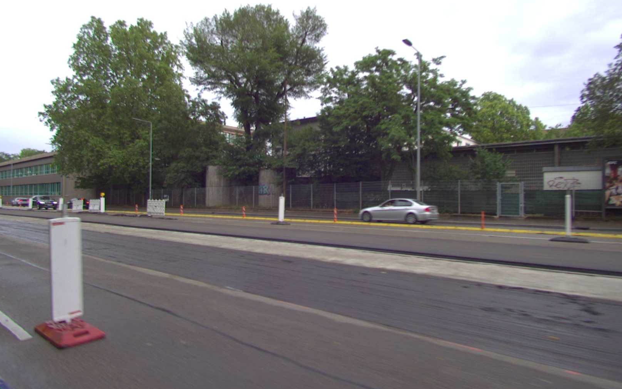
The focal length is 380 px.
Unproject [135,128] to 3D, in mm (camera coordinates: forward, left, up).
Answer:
(50032, 23297, 8518)

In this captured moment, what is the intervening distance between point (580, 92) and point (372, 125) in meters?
15.3

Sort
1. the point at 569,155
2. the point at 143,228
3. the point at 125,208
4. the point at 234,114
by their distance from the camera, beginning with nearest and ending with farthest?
the point at 143,228 < the point at 569,155 < the point at 234,114 < the point at 125,208

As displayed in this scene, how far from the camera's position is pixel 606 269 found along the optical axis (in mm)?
6985

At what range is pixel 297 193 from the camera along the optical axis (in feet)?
122

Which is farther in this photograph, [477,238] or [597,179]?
[597,179]

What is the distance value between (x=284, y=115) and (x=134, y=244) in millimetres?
24591

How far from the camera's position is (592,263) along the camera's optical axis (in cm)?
753

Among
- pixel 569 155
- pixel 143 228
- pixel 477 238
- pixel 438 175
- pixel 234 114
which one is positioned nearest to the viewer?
pixel 477 238

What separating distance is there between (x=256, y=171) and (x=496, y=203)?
22591 mm

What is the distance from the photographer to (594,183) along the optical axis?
855 inches

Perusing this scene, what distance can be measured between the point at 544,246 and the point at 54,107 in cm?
5548

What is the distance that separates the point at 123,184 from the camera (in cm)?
5374

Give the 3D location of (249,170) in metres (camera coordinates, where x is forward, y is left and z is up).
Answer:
(38.33, 6.22, 2.34)

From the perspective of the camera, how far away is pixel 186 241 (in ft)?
43.8

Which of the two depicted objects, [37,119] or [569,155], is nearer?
[569,155]

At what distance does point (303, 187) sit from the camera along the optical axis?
35.6 meters

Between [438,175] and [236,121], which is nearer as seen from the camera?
[438,175]

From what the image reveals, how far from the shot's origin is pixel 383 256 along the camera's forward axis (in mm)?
9339

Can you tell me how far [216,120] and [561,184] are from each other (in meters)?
39.7

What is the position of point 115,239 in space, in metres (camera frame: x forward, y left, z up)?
(14.17, 7.35, -1.66)

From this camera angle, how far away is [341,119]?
29556mm

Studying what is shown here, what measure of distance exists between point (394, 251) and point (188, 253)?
548cm
